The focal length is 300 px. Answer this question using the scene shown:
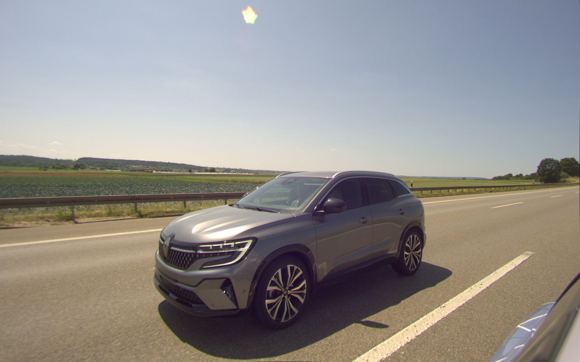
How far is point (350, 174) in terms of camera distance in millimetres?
4345

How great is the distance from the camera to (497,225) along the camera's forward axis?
9.80 m

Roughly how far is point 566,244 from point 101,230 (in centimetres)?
1189

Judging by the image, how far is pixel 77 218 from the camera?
10.6 metres

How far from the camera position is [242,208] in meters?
4.29

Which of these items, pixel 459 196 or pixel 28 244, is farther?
pixel 459 196

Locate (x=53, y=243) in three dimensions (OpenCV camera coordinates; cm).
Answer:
(-535, 146, 690)

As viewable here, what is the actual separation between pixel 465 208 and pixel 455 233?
8.01 m

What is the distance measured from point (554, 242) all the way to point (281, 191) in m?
6.86

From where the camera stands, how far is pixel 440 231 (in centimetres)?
844

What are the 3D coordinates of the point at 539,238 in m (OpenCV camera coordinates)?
(6.40, 1.48, 7.58)

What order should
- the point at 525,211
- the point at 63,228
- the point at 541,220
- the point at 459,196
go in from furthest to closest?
1. the point at 459,196
2. the point at 525,211
3. the point at 541,220
4. the point at 63,228

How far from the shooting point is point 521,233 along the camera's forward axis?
27.4 ft

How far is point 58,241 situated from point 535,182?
70312 mm

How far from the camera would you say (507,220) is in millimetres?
10852

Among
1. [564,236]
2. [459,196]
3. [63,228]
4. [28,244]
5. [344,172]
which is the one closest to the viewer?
[344,172]

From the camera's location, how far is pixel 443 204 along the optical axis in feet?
57.3

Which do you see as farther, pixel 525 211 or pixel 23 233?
pixel 525 211

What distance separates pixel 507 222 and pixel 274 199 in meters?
9.70

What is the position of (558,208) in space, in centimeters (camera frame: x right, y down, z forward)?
(1411, 154, 1553)

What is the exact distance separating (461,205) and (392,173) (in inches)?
591

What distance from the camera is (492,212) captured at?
1333cm
